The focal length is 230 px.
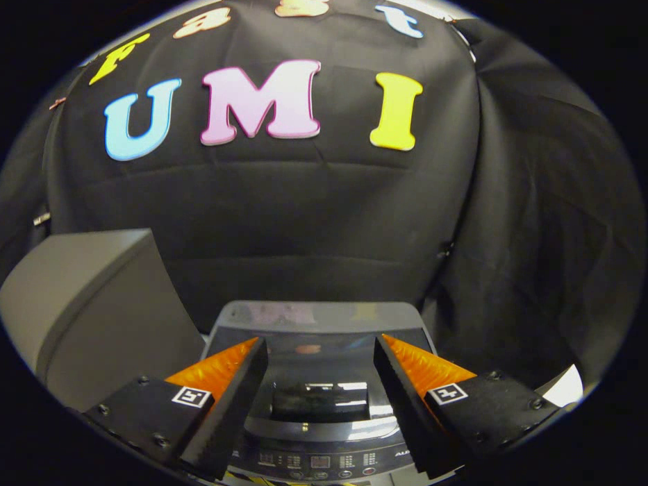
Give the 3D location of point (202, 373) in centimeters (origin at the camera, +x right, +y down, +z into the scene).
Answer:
(-6.2, 7.6, 8.5)

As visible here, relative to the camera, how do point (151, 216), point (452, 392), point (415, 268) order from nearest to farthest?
point (452, 392) < point (151, 216) < point (415, 268)

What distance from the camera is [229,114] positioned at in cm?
37.3

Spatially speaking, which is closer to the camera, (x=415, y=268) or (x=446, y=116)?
(x=446, y=116)

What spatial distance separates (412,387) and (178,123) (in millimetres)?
602

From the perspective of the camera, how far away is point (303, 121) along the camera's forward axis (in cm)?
40.2

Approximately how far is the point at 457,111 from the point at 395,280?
1.893 feet

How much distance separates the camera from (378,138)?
43.6 cm

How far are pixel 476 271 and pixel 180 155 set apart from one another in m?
0.827

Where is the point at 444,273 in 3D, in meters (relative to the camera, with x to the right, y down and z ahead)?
(0.377, 0.107, 0.634)

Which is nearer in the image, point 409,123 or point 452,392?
point 452,392

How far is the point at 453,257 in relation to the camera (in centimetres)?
60.6

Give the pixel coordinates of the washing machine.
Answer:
(317, 402)

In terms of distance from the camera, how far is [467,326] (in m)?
0.550

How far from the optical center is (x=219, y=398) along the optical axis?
66 millimetres

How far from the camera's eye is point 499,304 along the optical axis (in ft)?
1.524

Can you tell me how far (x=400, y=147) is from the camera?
45.0 centimetres

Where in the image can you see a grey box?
(94, 305)

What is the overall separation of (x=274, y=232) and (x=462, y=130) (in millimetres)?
570
